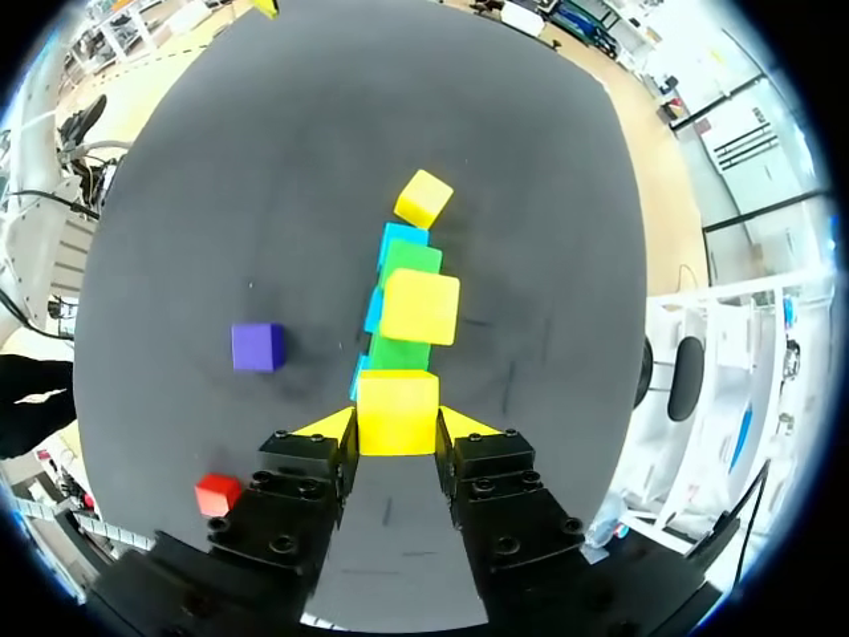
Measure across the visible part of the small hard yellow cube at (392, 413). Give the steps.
Actual size ≈ 3.0 cm
Edges: (357, 413), (437, 413)
Apparent size = 437 - 357 = 80 px
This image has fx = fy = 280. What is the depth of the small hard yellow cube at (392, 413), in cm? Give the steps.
Depth = focal length × actual size / apparent size = 280 × 3.0 / 80 = 10.5 cm
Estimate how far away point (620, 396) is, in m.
0.24
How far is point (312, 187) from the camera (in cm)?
20.3
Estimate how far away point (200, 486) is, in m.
0.14
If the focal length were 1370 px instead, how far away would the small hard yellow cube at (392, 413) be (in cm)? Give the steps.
Depth = focal length × actual size / apparent size = 1370 × 3.0 / 80 = 51.4 cm
